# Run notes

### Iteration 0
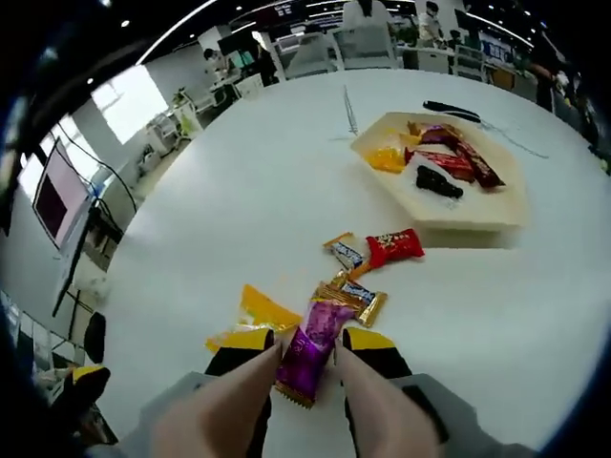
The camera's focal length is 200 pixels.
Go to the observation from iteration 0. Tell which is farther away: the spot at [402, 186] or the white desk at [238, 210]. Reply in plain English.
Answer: The white desk at [238, 210], I'd say.

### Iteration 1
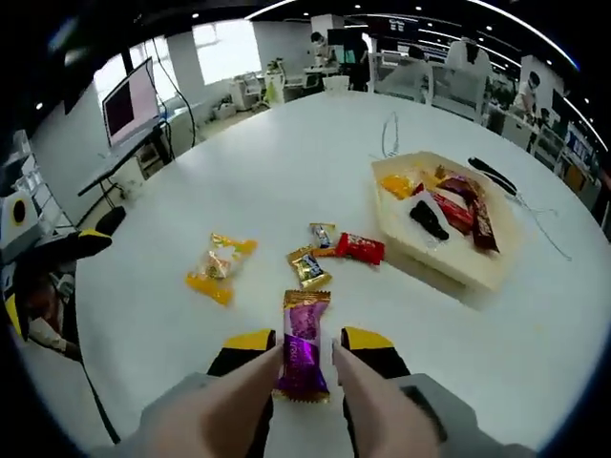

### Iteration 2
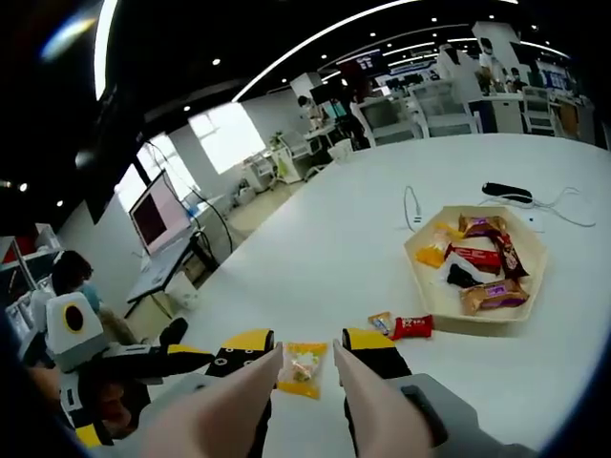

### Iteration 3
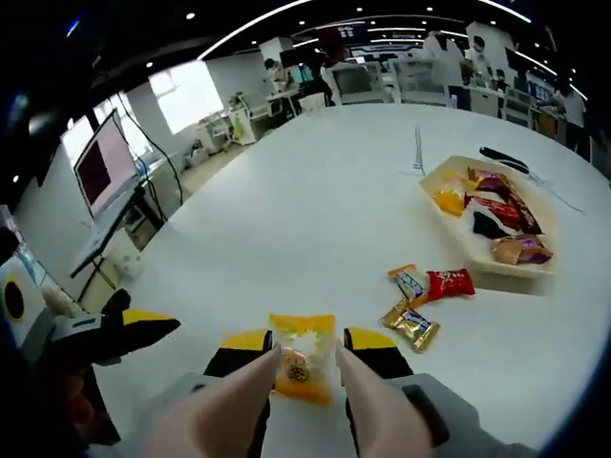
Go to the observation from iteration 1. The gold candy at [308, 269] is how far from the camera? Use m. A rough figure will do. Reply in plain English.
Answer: It's about 0.17 m away.

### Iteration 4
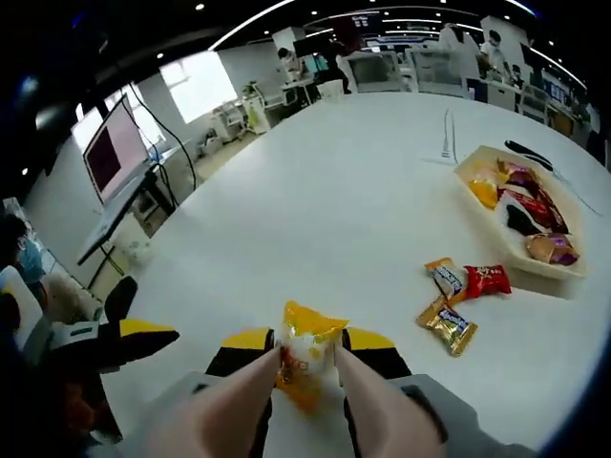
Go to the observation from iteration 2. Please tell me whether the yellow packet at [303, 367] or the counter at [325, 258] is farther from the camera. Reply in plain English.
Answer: The counter, it's more distant.

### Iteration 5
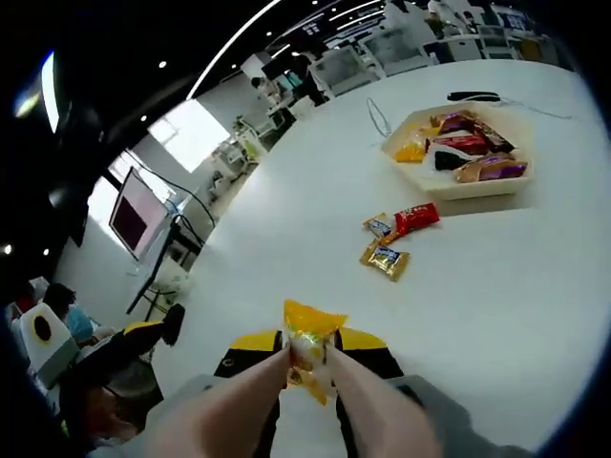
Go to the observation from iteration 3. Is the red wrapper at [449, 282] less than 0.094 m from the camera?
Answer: Nope
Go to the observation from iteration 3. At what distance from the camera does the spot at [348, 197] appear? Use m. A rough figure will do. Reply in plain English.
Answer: Around 0.26 m.
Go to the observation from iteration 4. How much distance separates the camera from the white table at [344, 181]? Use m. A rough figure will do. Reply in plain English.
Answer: Somewhere near 0.26 m.
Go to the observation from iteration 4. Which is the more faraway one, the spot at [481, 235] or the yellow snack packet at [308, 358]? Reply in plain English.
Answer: Probably the spot at [481, 235].
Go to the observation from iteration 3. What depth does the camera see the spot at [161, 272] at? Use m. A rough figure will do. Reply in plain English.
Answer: 0.26 m, roughly.
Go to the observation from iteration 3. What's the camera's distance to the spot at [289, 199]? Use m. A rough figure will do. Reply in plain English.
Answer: I'd say 0.30 m.
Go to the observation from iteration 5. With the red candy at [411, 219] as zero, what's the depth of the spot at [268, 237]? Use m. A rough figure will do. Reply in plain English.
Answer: I'd say 0.16 m.
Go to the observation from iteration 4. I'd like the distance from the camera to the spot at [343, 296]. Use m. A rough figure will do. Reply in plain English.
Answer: The depth is 0.15 m.
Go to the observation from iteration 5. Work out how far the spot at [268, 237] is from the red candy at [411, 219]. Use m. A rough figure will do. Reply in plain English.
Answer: 0.22 m
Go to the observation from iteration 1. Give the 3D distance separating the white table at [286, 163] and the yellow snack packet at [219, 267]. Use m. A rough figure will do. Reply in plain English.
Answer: That's roughly 0.21 m.
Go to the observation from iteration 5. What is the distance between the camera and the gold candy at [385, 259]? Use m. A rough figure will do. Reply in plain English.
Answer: I'd say 0.17 m.
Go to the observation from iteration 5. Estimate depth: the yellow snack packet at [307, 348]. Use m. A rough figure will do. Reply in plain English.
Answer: Roughly 0.11 m from the viewpoint.
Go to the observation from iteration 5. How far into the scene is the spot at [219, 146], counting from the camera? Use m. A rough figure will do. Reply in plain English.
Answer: 4.05 m or so.
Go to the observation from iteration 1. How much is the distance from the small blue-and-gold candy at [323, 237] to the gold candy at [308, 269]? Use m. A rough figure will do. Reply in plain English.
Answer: It's about 0.04 m.
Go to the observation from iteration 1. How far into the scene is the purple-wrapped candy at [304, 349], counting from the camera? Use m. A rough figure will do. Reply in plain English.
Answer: Approximately 0.11 m.
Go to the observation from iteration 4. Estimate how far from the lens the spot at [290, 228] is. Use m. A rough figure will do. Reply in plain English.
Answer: Around 0.22 m.
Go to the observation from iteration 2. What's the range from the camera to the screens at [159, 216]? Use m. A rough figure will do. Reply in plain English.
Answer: The camera is 0.59 m from the screens at [159, 216].
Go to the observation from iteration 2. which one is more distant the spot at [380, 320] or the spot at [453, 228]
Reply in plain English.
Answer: I think the spot at [453, 228].
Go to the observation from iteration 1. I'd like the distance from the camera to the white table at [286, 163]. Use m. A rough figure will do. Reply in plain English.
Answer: About 0.31 m.
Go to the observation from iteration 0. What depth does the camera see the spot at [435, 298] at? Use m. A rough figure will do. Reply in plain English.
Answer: I'd say 0.12 m.
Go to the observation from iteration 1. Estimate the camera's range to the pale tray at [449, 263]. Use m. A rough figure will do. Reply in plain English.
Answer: Roughly 0.13 m from the viewpoint.
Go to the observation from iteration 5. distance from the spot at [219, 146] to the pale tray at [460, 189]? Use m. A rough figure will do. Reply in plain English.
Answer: Best guess: 4.95 m.
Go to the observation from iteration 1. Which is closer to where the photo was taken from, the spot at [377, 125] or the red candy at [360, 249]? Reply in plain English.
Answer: Looks like the red candy at [360, 249].
